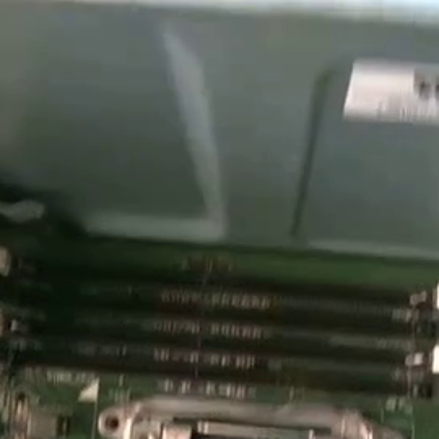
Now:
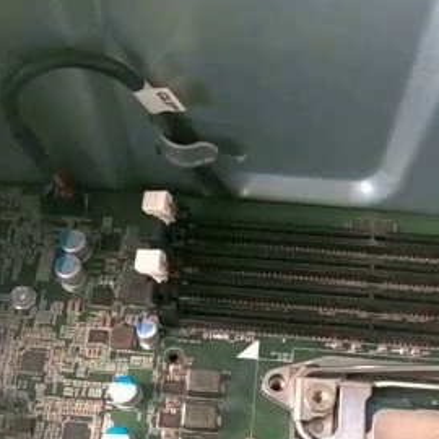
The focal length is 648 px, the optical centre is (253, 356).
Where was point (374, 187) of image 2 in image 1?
[206, 229]
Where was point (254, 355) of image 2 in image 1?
[93, 395]
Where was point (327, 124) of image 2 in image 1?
[138, 192]
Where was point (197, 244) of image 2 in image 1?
[39, 290]
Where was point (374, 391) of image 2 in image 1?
[194, 435]
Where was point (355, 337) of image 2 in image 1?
[186, 377]
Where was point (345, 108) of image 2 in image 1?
[147, 184]
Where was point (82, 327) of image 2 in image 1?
out of view
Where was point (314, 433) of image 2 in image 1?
out of view
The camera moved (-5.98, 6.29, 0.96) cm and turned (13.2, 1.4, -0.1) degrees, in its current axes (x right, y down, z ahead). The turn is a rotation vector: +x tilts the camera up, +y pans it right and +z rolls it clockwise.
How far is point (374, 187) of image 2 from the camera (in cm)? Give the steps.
Match in image 1: (206, 229)
Lens distortion: small
Corrected for the turn = (206, 229) rotated by (-13.2, -1.4, 0.1) degrees = (191, 380)
Shift in y = 380 - 187 = 193 px
Pixels from centre = 380 - 356 = 24 px
Depth = (focal length * move down - pixels from centre * move ahead) / shift = (648 * 6.29 - 24 * 0.96) / 193 = (4075.92 - 23.04) / 193 = 4052.88 / 193 = 21.0 cm
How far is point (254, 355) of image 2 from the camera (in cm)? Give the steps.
Match in image 1: (93, 395)
Lens distortion: small
Corrected for the turn = (93, 395) rotated by (-13.2, -1.4, 0.1) degrees = (69, 550)
Shift in y = 550 - 355 = 195 px
Pixels from centre = 550 - 356 = 194 px
Depth = (focal length * move down - pixels from centre * move ahead) / shift = (648 * 6.29 - 194 * 0.96) / 195 = (4075.92 - 186.24) / 195 = 3889.68 / 195 = 19.9 cm
